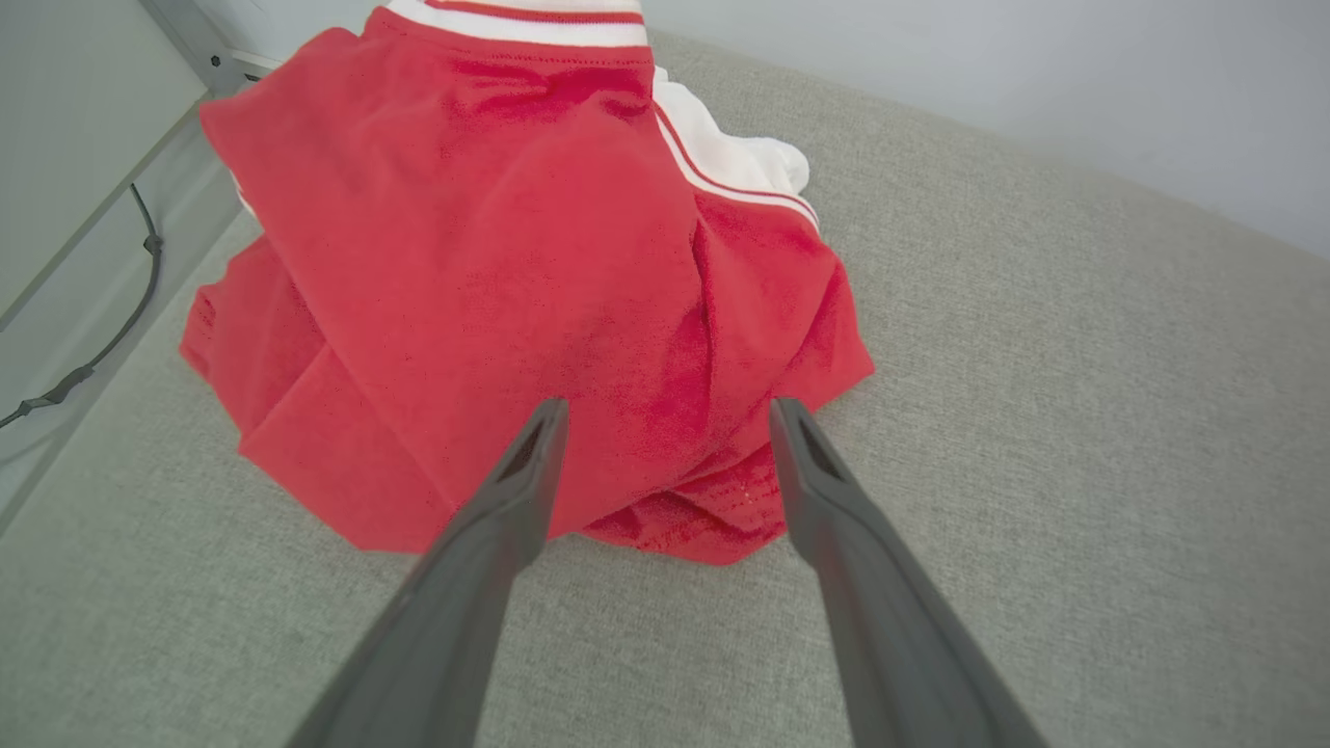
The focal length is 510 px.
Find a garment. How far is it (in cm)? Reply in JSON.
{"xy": [499, 260], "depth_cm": 14.1}
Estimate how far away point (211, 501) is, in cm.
16.7
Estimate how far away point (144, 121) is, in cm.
52.2
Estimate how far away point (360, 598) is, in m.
0.153
